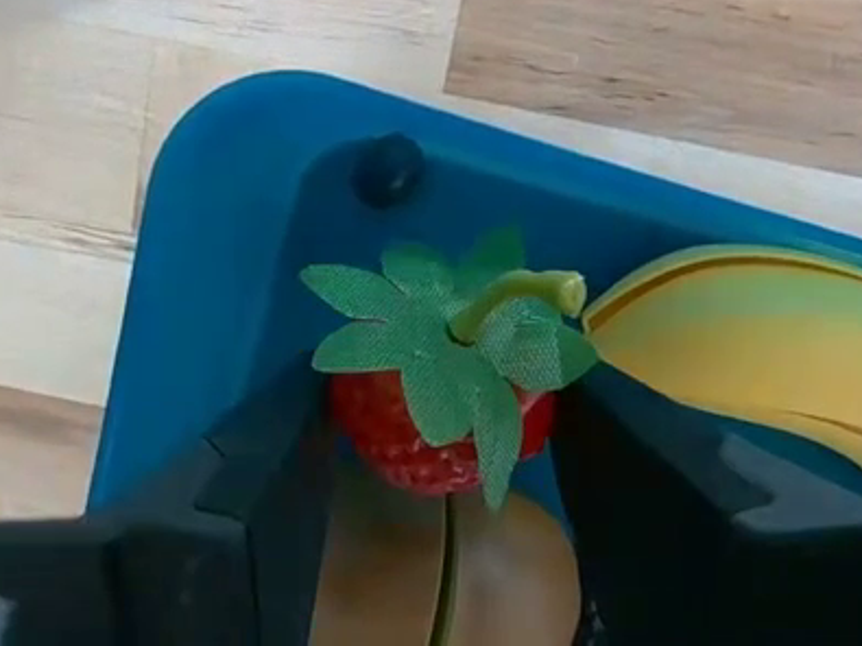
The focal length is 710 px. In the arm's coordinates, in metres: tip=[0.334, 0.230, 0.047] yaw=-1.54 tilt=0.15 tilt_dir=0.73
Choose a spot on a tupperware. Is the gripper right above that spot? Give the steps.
Tupperware: at (217, 208)
Where the gripper would land: (451, 372)
Error right in the image: about -0.037 m
Error up in the image: about 0.024 m
Image right, in the arm's axes = (cos(yaw), sin(yaw)) = (cos(-1.54), sin(-1.54)) = (0.031, -1.000)
Image up, in the arm's axes = (-sin(yaw), cos(yaw)) = (1.000, 0.031)
Move = error right * image right + error up * image up = -0.037 * (0.031, -1.000) + 0.024 * (1.000, 0.031) = (0.023, 0.038) m
New position = tip + move = (0.334, 0.230) + (0.023, 0.038) = (0.357, 0.268) m
Length of the move = sqrt(0.023^2 + 0.038^2) = 0.044 m
Lined up (within 0.02 m)? 0.044 >= 0.02, so no
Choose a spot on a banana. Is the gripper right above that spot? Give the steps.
Banana: at (806, 352)
Where the gripper would land: (451, 372)
Error right in the image: about 0.063 m
Error up in the image: about -0.003 m
Image right, in the arm's axes = (cos(yaw), sin(yaw)) = (cos(-1.54), sin(-1.54)) = (0.031, -1.000)
Image up, in the arm's axes = (-sin(yaw), cos(yaw)) = (1.000, 0.031)
Move = error right * image right + error up * image up = 0.063 * (0.031, -1.000) + (-0.003) * (1.000, 0.031) = (-0.001, -0.063) m
New position = tip + move = (0.334, 0.230) + (-0.001, -0.063) = (0.333, 0.167) m
Length of the move = sqrt((-0.001)^2 + (-0.063)^2) = 0.063 m
Lined up (within 0.02 m)? 0.063 >= 0.02, so no
